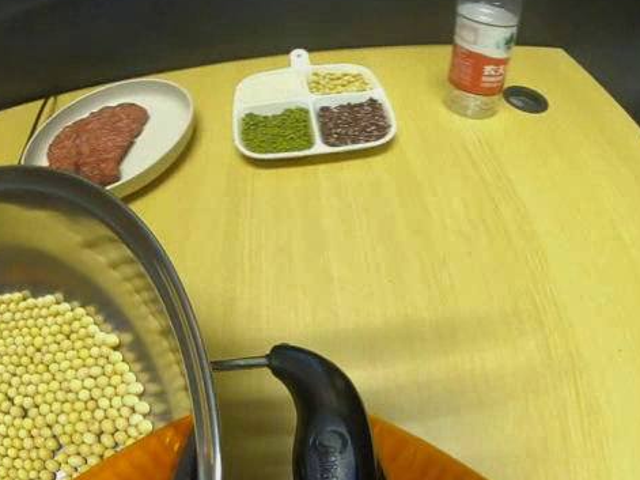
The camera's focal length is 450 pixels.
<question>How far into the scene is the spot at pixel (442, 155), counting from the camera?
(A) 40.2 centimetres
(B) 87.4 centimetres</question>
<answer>A</answer>
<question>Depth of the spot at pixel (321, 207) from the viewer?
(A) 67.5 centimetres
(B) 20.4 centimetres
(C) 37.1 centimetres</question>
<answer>C</answer>
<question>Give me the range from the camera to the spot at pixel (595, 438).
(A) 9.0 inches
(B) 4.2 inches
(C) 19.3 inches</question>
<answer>A</answer>
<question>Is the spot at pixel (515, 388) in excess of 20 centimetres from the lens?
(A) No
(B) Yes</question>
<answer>B</answer>
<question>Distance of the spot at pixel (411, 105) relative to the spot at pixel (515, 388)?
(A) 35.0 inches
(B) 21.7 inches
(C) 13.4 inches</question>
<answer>C</answer>
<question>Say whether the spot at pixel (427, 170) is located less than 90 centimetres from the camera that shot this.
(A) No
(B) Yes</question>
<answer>B</answer>
